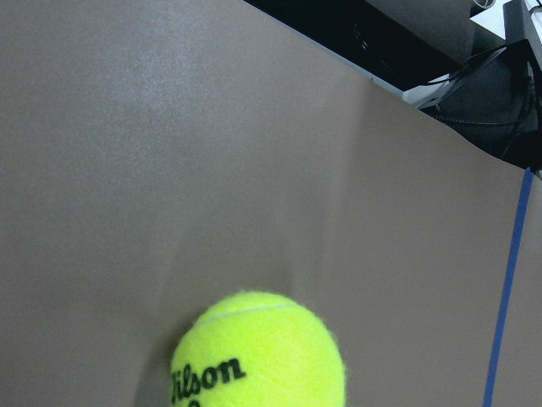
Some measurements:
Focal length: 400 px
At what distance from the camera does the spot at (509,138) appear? Somewhere near 42.1 centimeters.
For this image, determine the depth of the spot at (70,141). Approximately 16.4 centimeters.
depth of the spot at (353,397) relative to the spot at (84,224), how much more The spot at (353,397) sits 6.2 centimeters further back.
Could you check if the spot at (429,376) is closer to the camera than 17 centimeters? nope
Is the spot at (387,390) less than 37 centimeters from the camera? yep
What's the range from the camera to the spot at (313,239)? The depth is 22.0 centimeters.
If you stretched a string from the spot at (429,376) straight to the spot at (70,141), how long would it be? Approximately 25.1 centimeters.
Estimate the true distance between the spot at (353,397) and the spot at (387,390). It comes to 2.7 centimeters.
